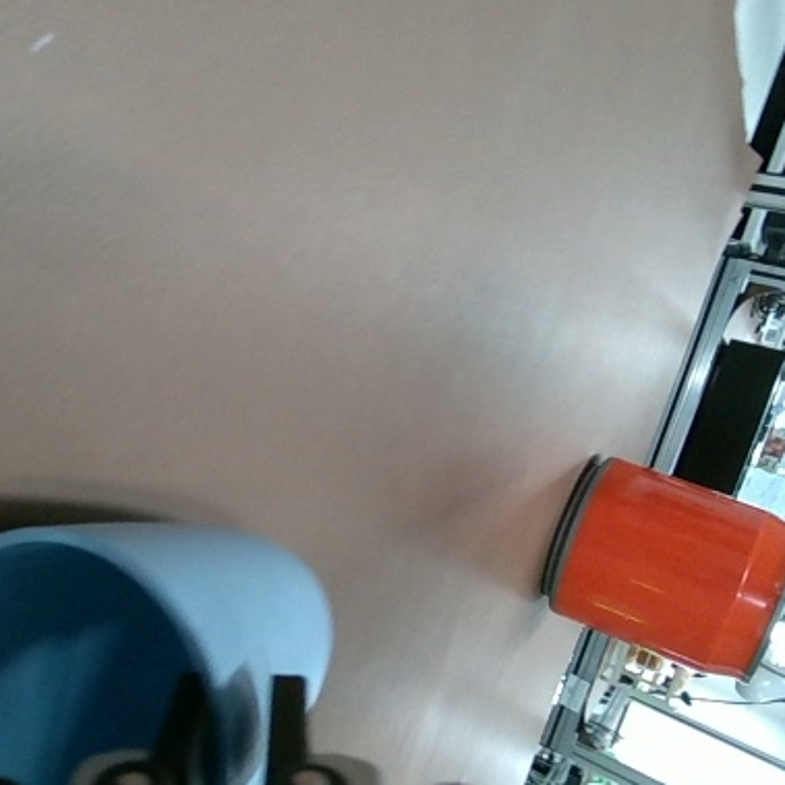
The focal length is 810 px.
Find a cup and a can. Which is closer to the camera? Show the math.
Cup: at (102, 628), depth ≈ 21.7 cm
Can: at (672, 566), depth ≈ 73.3 cm
Comparison: 21.7 < 73.3
Answer: cup
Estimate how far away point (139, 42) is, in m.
0.178
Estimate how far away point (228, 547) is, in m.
0.200
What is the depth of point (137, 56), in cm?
17.9
